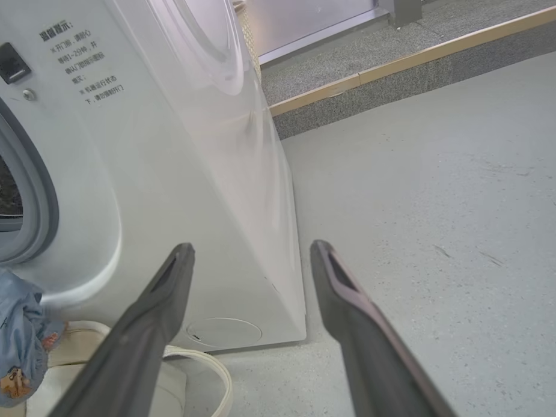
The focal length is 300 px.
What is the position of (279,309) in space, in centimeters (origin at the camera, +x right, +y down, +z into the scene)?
(0.1, 13.2, 38.5)

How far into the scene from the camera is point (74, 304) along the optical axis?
1.208ft

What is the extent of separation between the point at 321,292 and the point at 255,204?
262mm

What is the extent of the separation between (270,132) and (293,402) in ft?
1.550

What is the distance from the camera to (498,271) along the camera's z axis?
18.52 inches

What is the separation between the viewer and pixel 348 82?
831 mm

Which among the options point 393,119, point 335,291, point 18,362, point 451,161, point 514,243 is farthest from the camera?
point 393,119

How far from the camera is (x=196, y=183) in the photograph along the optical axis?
24.0 centimetres

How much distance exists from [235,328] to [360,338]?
381mm

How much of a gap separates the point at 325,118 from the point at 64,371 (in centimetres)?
84.3

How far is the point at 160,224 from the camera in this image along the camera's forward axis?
27.0 centimetres

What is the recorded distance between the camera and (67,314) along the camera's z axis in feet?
1.256

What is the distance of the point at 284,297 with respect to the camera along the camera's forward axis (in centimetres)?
37.8

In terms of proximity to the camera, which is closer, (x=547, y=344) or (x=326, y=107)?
(x=547, y=344)

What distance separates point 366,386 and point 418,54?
36.22 inches

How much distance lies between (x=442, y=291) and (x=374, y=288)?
0.322ft

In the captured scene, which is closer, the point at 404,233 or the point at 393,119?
the point at 404,233

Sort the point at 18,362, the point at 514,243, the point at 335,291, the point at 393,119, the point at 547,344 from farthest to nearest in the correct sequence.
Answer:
the point at 393,119 → the point at 514,243 → the point at 547,344 → the point at 18,362 → the point at 335,291

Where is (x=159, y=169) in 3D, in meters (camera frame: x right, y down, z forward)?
(-0.095, -0.031, 0.228)

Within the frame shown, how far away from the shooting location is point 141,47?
0.174 m

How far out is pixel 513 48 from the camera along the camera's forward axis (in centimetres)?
80.1

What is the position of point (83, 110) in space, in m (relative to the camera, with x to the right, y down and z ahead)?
(-0.135, -0.068, 0.192)

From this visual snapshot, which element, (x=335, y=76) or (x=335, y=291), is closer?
(x=335, y=291)
